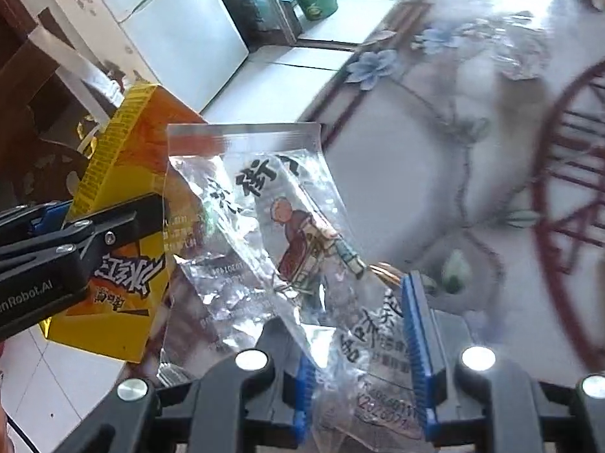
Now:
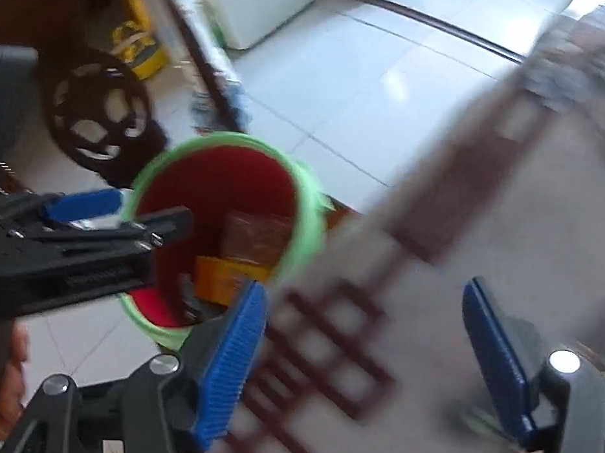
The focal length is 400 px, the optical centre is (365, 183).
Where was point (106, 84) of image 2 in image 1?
[63, 170]
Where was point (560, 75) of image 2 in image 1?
[376, 60]
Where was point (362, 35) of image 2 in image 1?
[293, 77]
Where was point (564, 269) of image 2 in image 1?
[372, 209]
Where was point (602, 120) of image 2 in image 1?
[412, 83]
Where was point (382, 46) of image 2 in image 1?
[315, 83]
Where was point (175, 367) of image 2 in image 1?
on the gripper
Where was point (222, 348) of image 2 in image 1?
on the gripper
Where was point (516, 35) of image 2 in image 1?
hidden
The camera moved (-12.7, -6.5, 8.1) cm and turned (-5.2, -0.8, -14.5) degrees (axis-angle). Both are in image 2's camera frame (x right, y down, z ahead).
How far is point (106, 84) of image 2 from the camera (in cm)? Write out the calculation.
Same point in image 1: (63, 170)
Lens distortion: too large to triangulate
Estimated depth: about 46.9 cm
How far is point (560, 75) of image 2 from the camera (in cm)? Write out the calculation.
Same point in image 1: (376, 60)
Lens distortion: too large to triangulate
Estimated depth: about 33.6 cm
